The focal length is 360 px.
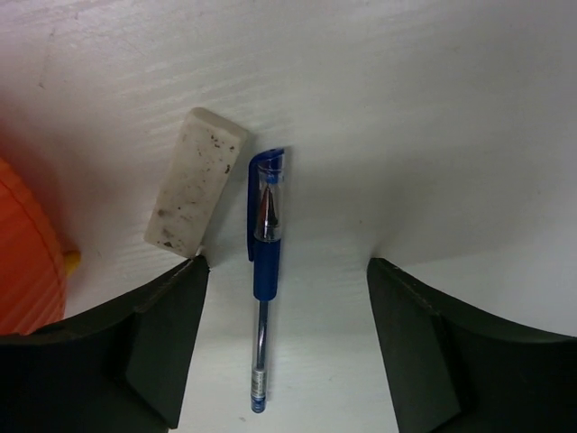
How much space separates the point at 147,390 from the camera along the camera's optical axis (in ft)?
0.30

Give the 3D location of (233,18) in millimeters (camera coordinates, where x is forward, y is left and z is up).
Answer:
(106, 16, 59)

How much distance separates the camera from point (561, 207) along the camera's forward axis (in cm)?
13.2

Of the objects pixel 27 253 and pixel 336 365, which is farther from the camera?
pixel 336 365

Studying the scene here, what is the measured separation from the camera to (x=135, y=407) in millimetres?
84

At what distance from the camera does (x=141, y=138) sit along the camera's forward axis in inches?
4.92

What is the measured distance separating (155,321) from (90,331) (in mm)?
25

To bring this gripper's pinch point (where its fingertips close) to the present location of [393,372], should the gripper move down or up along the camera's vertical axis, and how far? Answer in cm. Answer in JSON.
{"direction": "down", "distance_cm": 3.0}

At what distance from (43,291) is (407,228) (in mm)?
133

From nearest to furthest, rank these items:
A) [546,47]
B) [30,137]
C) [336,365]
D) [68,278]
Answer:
[546,47] → [30,137] → [68,278] → [336,365]

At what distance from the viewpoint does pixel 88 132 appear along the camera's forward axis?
12.5 cm

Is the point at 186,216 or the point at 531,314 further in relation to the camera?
the point at 531,314

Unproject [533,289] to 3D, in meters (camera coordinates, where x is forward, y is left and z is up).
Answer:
(0.151, -0.107, -0.032)

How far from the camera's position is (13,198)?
111 mm

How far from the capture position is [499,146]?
121 millimetres

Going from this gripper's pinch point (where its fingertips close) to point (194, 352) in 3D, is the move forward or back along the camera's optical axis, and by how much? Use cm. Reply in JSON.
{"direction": "forward", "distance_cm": 3.0}

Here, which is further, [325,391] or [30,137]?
[325,391]

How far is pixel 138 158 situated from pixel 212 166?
0.03 metres

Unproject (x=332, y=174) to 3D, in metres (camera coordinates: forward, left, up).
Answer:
(0.129, -0.017, 0.015)

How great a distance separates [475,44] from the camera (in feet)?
0.35

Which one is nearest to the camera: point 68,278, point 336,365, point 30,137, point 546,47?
point 546,47

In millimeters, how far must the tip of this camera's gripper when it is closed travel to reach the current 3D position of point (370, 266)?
35

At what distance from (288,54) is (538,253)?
12.5 cm

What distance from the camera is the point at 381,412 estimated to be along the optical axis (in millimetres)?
198

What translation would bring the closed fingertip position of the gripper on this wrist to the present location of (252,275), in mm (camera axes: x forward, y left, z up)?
(4, 14, -5)

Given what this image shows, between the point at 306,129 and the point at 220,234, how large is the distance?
55mm

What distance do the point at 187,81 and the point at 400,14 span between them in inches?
2.69
